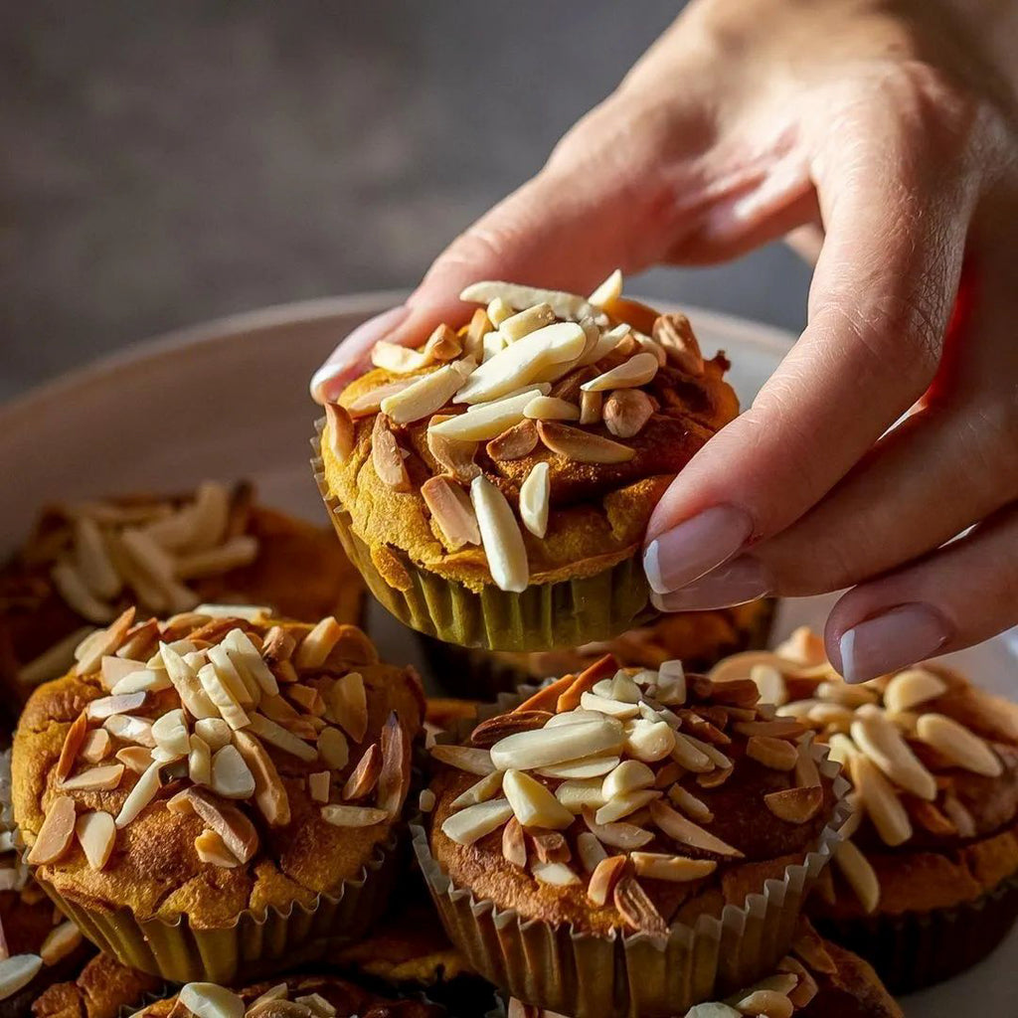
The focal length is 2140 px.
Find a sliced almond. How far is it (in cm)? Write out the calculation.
Pixel: (689, 832)
Endpoints: (650, 809), (740, 858)
Size in pixels = √((740 - 650)² + (858 - 809)²) = 102 px
Physical size ≈ 1.6 cm
Distance from the camera = focal length × physical size / size in pixels = 2140 × 1.6 / 102 = 33.6 cm
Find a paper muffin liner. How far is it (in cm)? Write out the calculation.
Pixel: (245, 933)
Endpoints: (100, 948), (385, 903)
Size in pixels = √((385 - 100)² + (948 - 903)²) = 289 px
Physical size ≈ 4.6 cm
Distance from the camera = focal length × physical size / size in pixels = 2140 × 4.6 / 289 = 34.1 cm
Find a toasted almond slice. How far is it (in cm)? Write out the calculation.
Pixel: (525, 363)
Endpoints: (455, 400), (584, 332)
Size in pixels = √((584 - 455)² + (400 - 332)²) = 146 px
Physical size ≈ 2.3 cm
Distance from the camera = focal length × physical size / size in pixels = 2140 × 2.3 / 146 = 33.7 cm
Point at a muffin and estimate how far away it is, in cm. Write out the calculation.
Pixel: (518, 464)
Endpoints: (366, 578), (692, 336)
Size in pixels = √((692 - 366)² + (578 - 336)²) = 406 px
Physical size ≈ 6.4 cm
Distance from the camera = focal length × physical size / size in pixels = 2140 × 6.4 / 406 = 33.7 cm
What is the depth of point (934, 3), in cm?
42.8
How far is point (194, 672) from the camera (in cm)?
34.3
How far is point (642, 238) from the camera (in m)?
0.45
